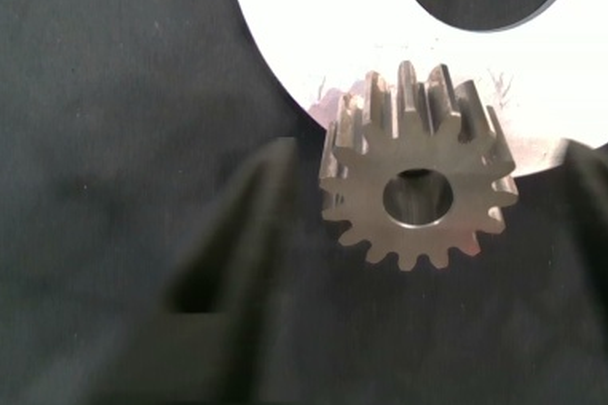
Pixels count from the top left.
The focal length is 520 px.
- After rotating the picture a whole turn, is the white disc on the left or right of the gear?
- Right.
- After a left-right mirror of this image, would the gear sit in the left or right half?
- Left.
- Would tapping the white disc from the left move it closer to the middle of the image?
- No.
